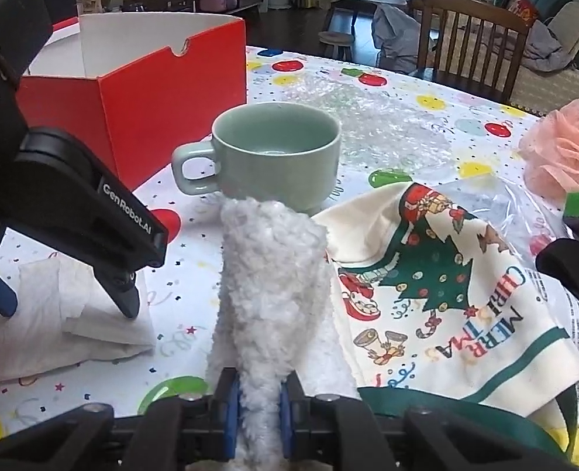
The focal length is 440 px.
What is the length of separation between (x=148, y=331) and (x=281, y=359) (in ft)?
0.469

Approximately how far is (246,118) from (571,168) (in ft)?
1.003

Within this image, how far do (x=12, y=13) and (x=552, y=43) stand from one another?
2.022 metres

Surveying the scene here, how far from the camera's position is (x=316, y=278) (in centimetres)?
14.1

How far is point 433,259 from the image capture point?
0.855ft

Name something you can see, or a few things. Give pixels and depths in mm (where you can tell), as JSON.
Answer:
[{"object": "fluffy white towel", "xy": [270, 275], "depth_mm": 133}, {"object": "green mug", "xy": [270, 152]}]

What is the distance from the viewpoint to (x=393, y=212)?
0.898 feet

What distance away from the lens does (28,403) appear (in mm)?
199

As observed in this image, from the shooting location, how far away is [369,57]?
310.9 centimetres

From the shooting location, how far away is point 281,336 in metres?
0.126

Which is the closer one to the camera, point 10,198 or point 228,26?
point 10,198

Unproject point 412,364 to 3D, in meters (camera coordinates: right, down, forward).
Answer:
(0.064, 0.064, 0.211)

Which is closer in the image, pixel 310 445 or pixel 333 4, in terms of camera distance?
pixel 310 445

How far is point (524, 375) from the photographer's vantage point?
0.168 metres

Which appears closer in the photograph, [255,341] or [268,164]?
[255,341]

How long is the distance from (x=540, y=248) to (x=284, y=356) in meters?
0.294

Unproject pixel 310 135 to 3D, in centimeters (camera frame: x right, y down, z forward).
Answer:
(1.6, -7.5, 32.1)

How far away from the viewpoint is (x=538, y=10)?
93.46 inches
